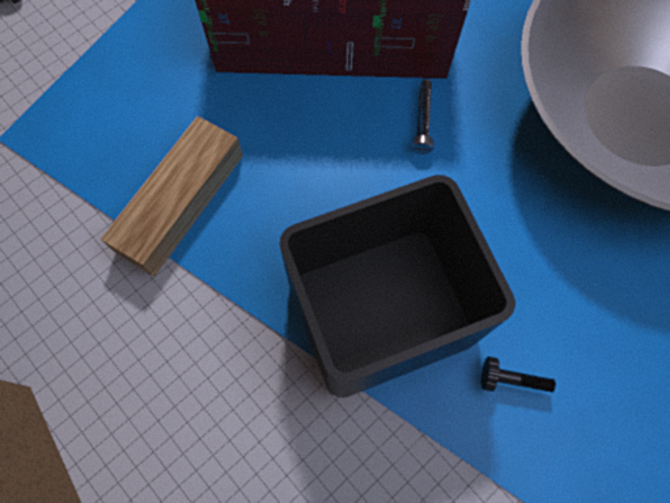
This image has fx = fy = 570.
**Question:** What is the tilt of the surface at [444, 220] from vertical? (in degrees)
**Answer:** 0

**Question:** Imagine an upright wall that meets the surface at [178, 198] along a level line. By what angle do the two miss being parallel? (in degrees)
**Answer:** 90

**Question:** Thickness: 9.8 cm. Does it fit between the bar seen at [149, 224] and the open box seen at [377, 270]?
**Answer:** no

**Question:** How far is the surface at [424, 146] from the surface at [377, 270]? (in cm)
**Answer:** 6.6

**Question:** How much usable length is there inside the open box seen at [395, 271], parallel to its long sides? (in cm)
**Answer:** 6.6

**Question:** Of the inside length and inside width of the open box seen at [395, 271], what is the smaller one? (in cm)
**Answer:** 5.5

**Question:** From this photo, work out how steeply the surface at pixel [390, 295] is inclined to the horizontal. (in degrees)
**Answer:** 0

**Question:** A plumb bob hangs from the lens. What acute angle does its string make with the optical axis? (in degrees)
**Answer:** 20

